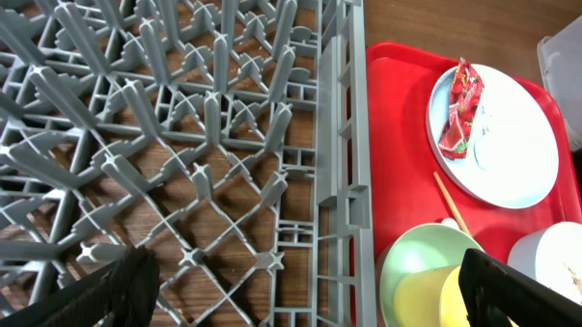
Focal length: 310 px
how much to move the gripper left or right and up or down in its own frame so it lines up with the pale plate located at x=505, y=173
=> 9.3 inches to the right and 4.4 inches down
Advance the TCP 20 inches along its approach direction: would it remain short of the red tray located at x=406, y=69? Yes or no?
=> no
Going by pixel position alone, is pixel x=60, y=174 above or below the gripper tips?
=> above
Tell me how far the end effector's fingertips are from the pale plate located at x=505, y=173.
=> around 14.4 inches
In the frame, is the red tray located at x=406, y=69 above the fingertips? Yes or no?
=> yes
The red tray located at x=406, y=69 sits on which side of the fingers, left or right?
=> right
